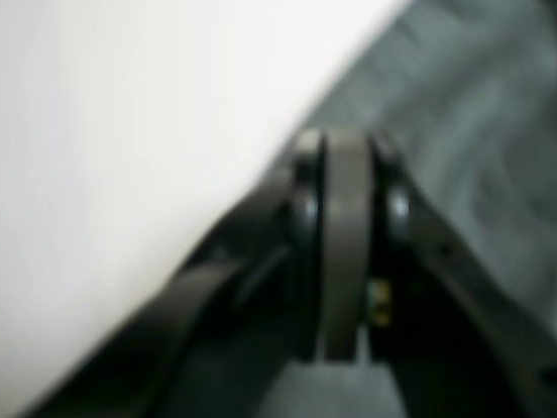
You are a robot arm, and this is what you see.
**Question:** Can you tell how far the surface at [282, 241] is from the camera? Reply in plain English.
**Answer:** It's about 9.3 centimeters away.

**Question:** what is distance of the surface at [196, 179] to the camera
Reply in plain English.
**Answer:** 18.6 centimeters.

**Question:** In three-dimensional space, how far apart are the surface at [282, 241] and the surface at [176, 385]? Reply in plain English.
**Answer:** About 3.6 centimeters.

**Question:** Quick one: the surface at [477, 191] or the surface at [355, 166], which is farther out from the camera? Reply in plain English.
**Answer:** The surface at [477, 191] lies farther out.

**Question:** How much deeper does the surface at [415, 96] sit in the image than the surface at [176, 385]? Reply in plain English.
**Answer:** The surface at [415, 96] is 10.3 centimeters farther back.

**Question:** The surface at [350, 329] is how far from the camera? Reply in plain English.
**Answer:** I'd say 10.2 centimeters.

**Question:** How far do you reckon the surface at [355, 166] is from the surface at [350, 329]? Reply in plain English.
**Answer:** Straight line: 3.1 centimeters.

